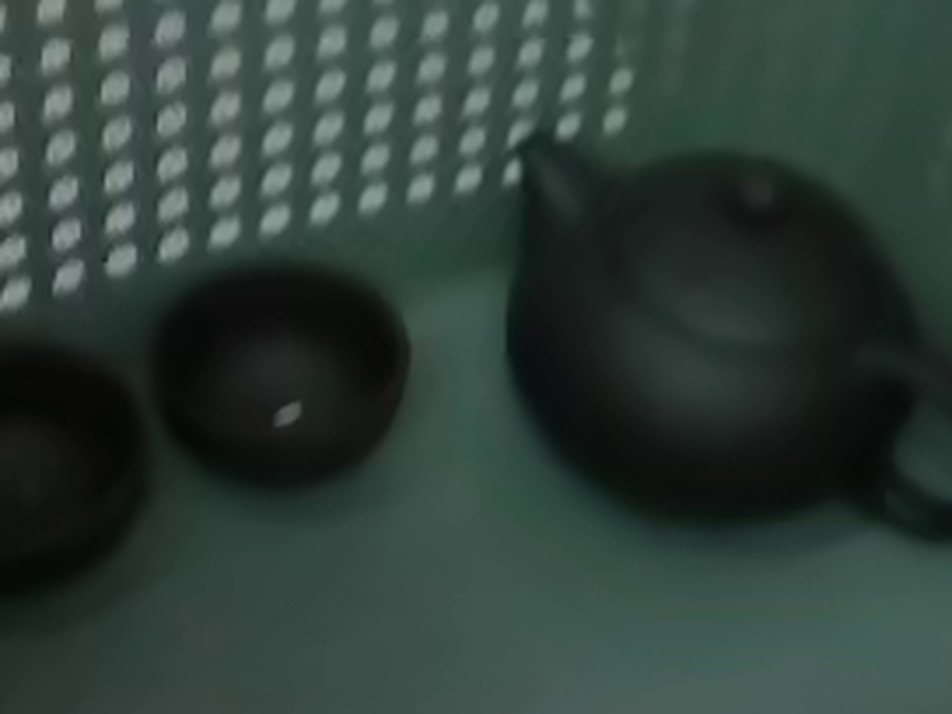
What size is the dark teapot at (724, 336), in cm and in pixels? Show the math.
Real span: about 8.3 cm
Edge pixels: (508, 317), (937, 355)
Apparent span = sqrt((937 - 508)^2 + (355 - 317)^2) = 431 px
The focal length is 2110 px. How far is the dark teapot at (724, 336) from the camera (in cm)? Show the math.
Depth = focal length * real span / apparent span = 2110 * 8.3 / 431 = 40.6 cm
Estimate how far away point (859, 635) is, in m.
0.397
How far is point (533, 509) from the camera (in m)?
0.405
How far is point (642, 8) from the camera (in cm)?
40.2
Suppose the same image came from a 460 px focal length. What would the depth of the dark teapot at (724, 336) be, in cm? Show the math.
Depth = focal length * real span / apparent span = 460 * 8.3 / 431 = 8.9 cm
